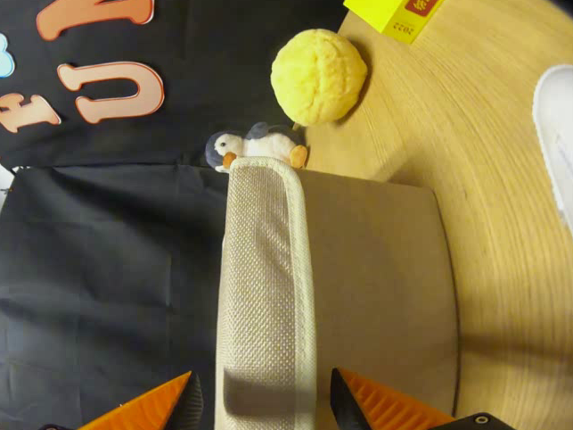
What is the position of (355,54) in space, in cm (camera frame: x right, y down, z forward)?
(9.6, -25.1, 33.3)

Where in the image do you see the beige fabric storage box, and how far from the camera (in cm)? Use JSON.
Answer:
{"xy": [385, 279], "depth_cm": 17.2}

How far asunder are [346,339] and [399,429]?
7.6 cm

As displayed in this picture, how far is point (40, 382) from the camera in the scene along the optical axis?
1.948ft

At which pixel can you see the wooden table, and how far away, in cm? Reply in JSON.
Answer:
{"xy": [483, 128], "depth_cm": 18.1}

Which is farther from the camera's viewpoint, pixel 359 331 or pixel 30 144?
pixel 30 144

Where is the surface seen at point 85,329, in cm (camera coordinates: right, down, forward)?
(-67.0, 41.7, 73.6)

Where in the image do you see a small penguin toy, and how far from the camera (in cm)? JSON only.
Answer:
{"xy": [256, 145], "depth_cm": 57.4}

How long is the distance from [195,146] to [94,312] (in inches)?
29.37

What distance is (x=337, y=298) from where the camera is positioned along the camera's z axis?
155 millimetres

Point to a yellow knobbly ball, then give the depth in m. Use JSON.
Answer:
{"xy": [318, 76], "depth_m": 0.337}

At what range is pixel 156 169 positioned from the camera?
3.316 ft

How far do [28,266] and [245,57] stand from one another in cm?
108.7

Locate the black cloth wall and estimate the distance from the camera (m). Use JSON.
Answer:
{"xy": [100, 279], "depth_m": 0.821}

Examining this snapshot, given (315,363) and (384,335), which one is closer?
(315,363)

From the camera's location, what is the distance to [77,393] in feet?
2.046

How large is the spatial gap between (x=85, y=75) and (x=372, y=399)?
0.911 m

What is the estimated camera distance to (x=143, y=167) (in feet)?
3.284

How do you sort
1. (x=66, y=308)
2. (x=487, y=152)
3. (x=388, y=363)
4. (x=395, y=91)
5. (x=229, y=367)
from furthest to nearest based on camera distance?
(x=66, y=308), (x=395, y=91), (x=487, y=152), (x=388, y=363), (x=229, y=367)

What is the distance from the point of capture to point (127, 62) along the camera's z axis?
564 mm

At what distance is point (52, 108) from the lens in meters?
0.645

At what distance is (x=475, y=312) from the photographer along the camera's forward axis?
0.169 m
